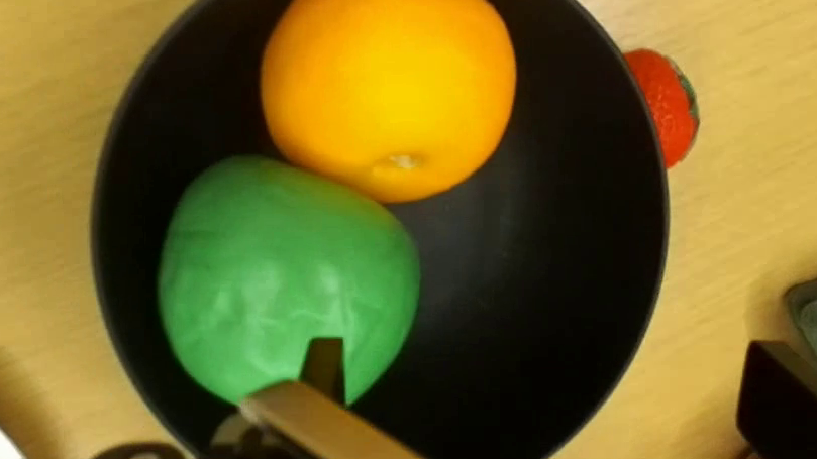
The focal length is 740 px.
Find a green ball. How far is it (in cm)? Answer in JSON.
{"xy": [288, 257], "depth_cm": 20.2}
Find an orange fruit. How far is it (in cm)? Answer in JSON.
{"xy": [387, 71], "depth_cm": 19.4}
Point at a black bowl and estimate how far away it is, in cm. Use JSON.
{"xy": [539, 237], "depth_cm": 28.5}
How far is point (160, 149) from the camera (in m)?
0.22
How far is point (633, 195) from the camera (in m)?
0.24
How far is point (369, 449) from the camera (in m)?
0.10
